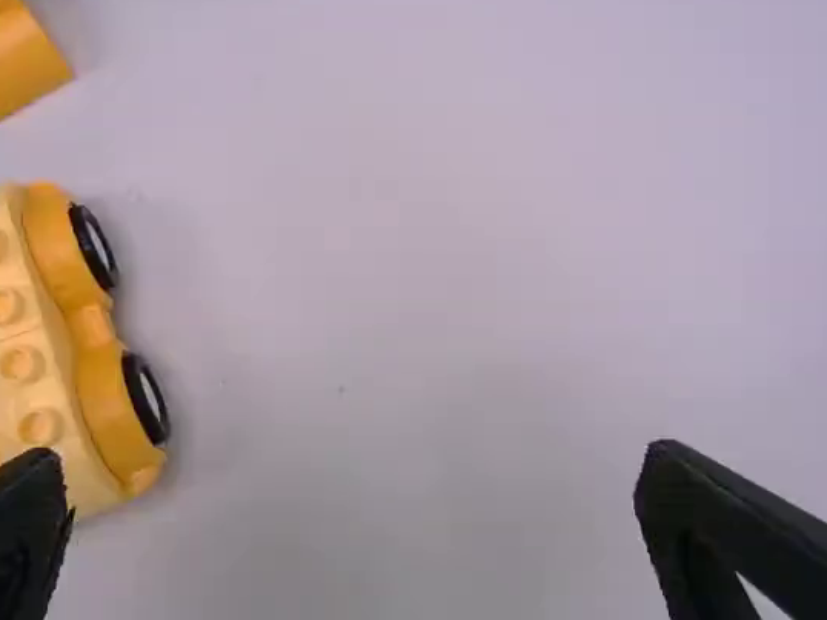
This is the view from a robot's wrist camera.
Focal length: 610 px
Still short of the car at <19, 343> after the jaws advance 2cm straight ahead?

Yes.

how much do we shift the wrist sideways to center the fingers on the car at <19, 343>
Roughly is fine.

Left by 8cm.

